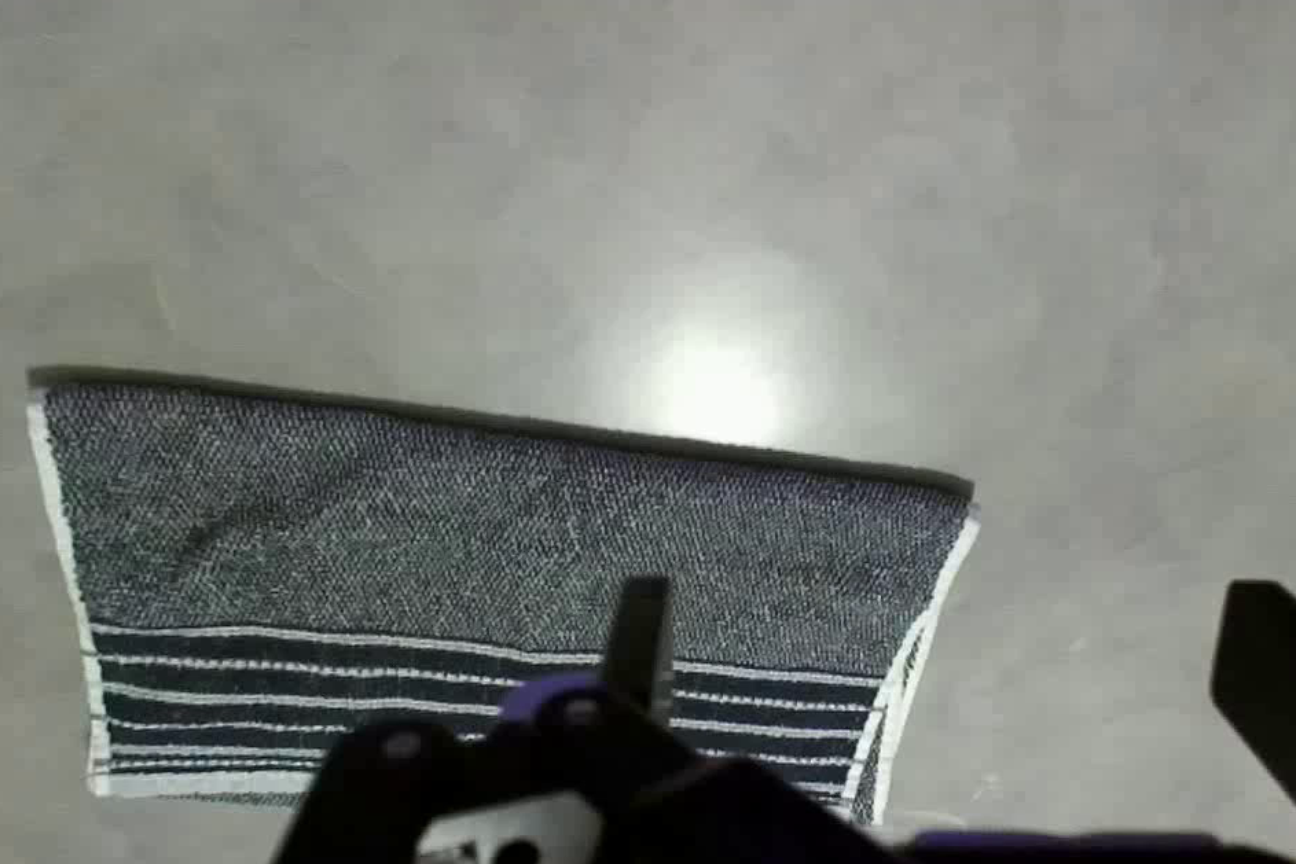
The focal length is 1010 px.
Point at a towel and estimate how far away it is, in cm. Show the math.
Pixel: (487, 522)
Edges: (66, 579), (924, 651)
Size in the image = √((924 − 66)² + (651 − 579)²) = 861 px
Real size ≈ 41.8 cm
Depth = focal length × real size ÷ size in the image = 1010 × 41.8 ÷ 861 = 49.0 cm
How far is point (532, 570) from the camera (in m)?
0.476
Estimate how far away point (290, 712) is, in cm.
50.8
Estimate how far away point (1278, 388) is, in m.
0.501
